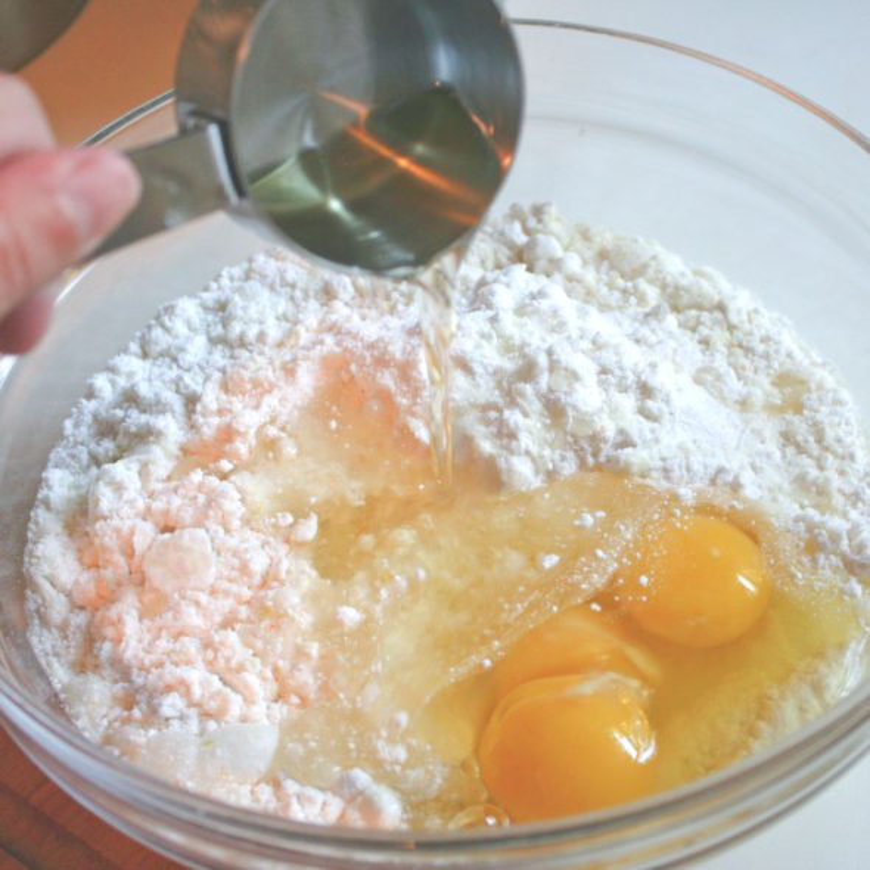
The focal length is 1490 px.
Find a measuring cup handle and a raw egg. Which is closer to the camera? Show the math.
Measuring cup handle: pixel (176, 185), depth ≈ 29.5 cm
Raw egg: pixel (566, 746), depth ≈ 33.6 cm
Compare the depths: 29.5 < 33.6
Closer: measuring cup handle
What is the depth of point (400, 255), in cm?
34.0
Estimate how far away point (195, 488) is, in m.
0.375
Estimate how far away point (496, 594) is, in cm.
37.1
